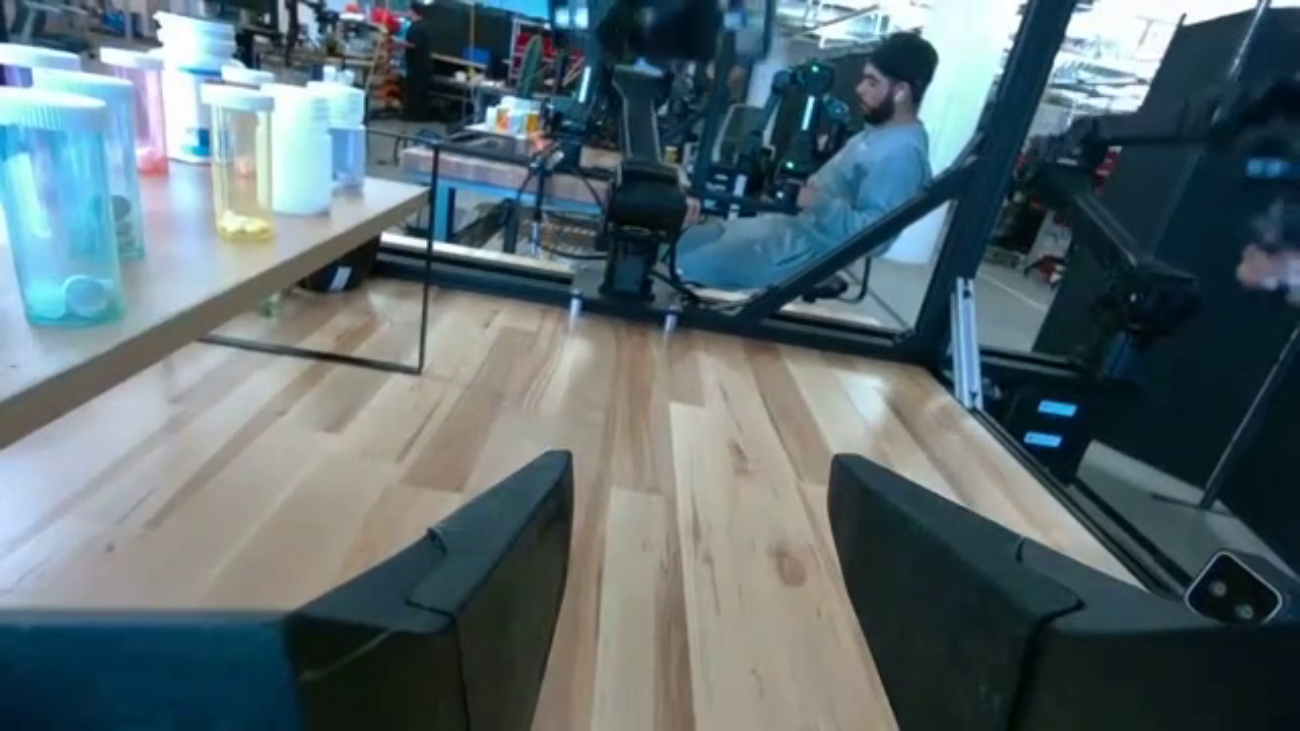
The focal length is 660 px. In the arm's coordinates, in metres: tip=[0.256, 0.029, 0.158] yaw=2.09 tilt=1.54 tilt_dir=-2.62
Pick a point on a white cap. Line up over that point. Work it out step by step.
White cap: at (47, 108)
Spot straight below the gripper: below the image
Gap right in the image ≈ -0.171 m
Gap up in the image ≈ 0.082 m
Image right, in the arm's axes = (cos(yaw), sin(yaw)) = (cos(2.09), sin(2.09)) = (-0.496, 0.868)
Image up, in the arm's axes = (-sin(yaw), cos(yaw)) = (-0.868, -0.496)
Move = gap right * image right + gap up * image up = -0.171 * (-0.496, 0.868) + 0.082 * (-0.868, -0.496) = (0.014, -0.189) m
Target = tip + move = (0.256, 0.029) + (0.014, -0.189) = (0.270, -0.160) m
Length of the move = sqrt(0.014^2 + (-0.189)^2) = 0.190 m
Already lined up (within 0.02 m)? 0.190 >= 0.02, so no
